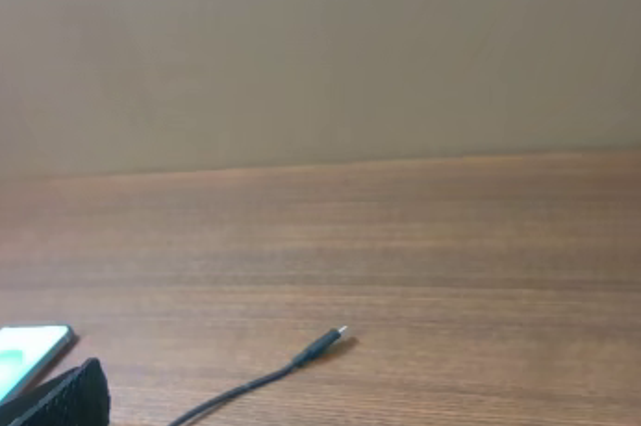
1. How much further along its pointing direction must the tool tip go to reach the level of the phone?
About 0.259 metres.
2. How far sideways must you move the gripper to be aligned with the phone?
Left by 0.278 metres.
